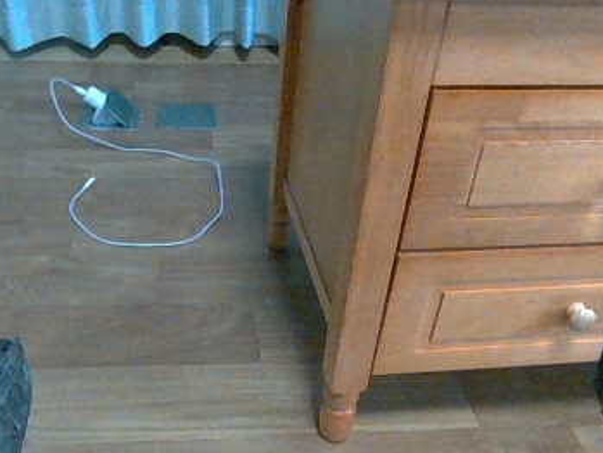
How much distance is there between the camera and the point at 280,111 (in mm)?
898

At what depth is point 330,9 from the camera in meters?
0.646

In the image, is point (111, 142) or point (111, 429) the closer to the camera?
point (111, 429)

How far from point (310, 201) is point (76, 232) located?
420 millimetres

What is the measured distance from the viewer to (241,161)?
126.2 centimetres

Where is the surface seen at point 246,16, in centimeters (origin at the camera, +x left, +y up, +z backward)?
(13.4, 50.5, -165.4)

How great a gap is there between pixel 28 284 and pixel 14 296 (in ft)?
0.095

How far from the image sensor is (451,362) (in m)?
0.693

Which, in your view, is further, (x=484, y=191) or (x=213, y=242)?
(x=213, y=242)

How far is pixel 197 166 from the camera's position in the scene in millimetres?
1236

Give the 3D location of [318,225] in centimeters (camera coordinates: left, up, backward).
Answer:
(-1.7, 0.1, -75.6)

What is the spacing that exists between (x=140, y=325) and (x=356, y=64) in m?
0.476

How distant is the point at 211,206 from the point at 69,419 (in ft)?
1.550

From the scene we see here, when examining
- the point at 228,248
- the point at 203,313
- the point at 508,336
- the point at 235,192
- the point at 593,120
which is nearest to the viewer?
the point at 593,120

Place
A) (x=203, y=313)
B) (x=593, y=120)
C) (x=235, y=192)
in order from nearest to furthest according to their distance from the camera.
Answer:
(x=593, y=120) → (x=203, y=313) → (x=235, y=192)

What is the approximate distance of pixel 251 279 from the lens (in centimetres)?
98.0

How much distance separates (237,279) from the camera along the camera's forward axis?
3.205 ft

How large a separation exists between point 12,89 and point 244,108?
1.673ft

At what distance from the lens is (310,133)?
30.99 inches

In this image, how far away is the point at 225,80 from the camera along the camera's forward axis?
62.50 inches

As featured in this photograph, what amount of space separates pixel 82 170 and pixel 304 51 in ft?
1.863

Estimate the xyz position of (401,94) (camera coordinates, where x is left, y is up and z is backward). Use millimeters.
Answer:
(-71, 95, -505)

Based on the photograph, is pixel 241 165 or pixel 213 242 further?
pixel 241 165
